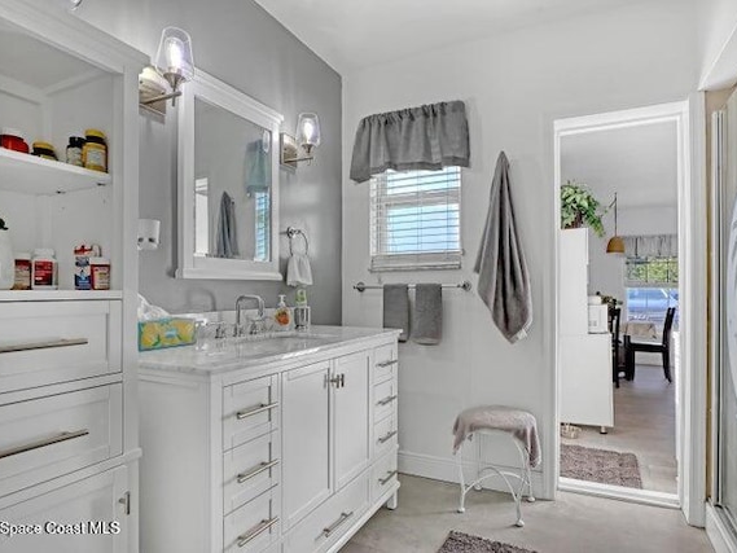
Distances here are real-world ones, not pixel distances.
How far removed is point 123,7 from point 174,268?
101cm

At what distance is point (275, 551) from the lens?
5.30ft

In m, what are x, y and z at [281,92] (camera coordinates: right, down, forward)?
(-0.50, -1.06, 2.72)

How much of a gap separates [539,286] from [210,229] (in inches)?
72.5

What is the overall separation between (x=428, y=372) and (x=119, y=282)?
216 centimetres

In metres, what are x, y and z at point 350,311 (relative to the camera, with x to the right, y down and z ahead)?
(-0.13, 0.24, 3.28)

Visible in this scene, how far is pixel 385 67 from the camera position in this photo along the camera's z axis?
320 cm

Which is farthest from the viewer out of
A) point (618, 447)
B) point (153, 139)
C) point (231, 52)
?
point (618, 447)

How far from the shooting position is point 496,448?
2.85 m

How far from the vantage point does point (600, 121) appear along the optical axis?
277 cm

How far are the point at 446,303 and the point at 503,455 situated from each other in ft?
3.14

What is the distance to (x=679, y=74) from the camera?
2497mm

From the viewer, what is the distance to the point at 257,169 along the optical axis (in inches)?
97.1

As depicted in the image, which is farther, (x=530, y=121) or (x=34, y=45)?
(x=530, y=121)

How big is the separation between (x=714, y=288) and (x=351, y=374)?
1822 millimetres

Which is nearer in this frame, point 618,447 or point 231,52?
point 231,52

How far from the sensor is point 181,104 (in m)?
2.01

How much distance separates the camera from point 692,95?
2459 millimetres

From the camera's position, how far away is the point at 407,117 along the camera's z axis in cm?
307

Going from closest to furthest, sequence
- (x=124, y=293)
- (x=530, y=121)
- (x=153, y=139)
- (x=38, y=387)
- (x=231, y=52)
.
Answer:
(x=38, y=387)
(x=124, y=293)
(x=153, y=139)
(x=231, y=52)
(x=530, y=121)

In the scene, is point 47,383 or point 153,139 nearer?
point 47,383

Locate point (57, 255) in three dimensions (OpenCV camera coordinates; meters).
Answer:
(-0.88, -0.06, 1.33)

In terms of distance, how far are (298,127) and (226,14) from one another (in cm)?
67
